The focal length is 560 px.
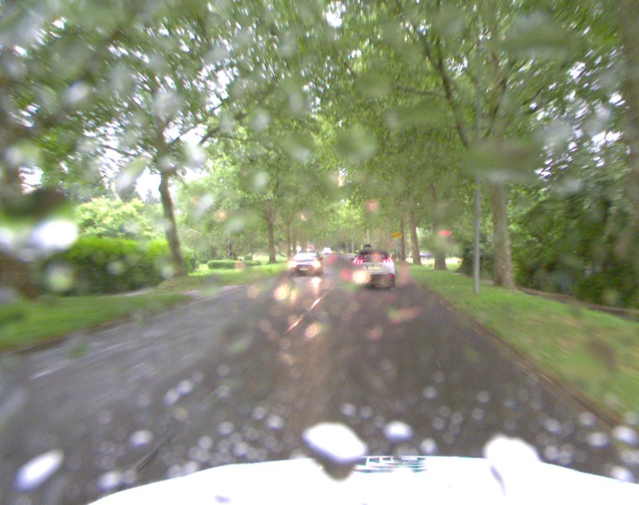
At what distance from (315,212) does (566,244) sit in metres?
49.4

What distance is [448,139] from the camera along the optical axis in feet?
82.4

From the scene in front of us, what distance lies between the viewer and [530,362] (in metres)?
7.03

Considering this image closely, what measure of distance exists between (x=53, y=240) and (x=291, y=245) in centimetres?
4733

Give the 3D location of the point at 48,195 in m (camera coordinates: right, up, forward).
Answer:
(-12.01, 2.56, 26.32)

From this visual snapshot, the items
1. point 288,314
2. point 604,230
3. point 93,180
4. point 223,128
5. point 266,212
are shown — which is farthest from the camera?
point 266,212

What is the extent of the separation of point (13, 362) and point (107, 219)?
132 ft

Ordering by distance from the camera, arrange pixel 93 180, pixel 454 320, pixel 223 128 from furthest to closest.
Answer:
1. pixel 93 180
2. pixel 223 128
3. pixel 454 320

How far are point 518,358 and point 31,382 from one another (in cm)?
601

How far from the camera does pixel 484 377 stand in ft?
20.9

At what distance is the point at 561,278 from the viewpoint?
30466 millimetres

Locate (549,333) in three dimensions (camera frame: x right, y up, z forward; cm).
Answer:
(360, -125, 836)

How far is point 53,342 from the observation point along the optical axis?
9951mm

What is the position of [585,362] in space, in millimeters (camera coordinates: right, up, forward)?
(3239, -1309, 6478)

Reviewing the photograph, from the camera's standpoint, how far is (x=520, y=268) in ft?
120

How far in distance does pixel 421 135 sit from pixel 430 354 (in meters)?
20.8

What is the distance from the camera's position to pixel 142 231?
154 ft

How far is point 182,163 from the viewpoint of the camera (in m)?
28.1

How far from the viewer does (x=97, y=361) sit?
8.08m

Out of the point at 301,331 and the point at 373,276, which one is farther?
the point at 373,276

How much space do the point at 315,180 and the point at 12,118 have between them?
129 feet

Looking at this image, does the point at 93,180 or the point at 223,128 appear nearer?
the point at 223,128

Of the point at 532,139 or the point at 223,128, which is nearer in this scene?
the point at 532,139
